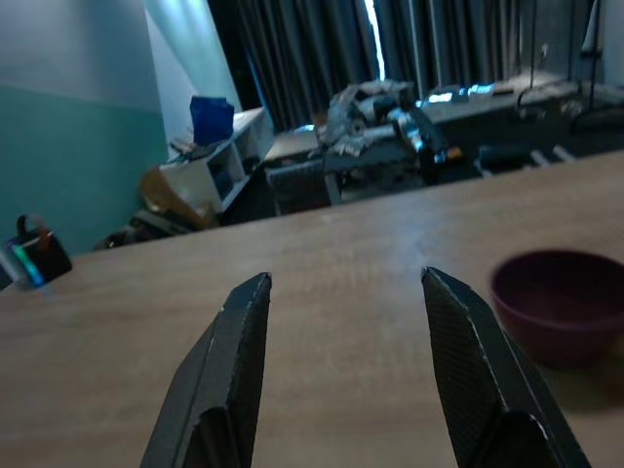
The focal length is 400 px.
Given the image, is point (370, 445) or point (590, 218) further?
point (590, 218)

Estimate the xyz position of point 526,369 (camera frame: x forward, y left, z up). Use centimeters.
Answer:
(7.1, -3.8, -2.5)

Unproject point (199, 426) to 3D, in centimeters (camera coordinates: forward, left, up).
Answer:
(6.5, 1.9, -3.2)

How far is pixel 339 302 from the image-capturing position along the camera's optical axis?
0.424m

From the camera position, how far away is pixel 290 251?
56.1cm

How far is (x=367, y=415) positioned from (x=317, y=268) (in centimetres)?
22.7

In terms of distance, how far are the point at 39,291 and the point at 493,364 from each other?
0.781 metres

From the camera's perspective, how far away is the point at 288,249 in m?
0.566

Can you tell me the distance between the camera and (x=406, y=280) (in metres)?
0.429

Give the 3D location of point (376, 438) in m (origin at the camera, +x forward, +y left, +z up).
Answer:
(0.274, -0.042, -0.143)

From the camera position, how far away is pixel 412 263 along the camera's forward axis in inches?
17.80

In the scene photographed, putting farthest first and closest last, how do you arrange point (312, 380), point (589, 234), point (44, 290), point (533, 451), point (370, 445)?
1. point (44, 290)
2. point (589, 234)
3. point (312, 380)
4. point (370, 445)
5. point (533, 451)

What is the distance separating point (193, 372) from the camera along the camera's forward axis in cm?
7.2

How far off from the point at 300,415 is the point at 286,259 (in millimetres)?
255

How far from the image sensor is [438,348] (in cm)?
9.6

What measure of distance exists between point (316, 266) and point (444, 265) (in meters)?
0.155

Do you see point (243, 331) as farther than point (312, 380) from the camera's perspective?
No

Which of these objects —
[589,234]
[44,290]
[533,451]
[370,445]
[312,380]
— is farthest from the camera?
[44,290]

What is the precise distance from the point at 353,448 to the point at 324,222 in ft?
1.247

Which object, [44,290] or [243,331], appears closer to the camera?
[243,331]

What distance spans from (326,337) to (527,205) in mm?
317

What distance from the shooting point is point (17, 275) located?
69.4 centimetres

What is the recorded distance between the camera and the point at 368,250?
50.7cm
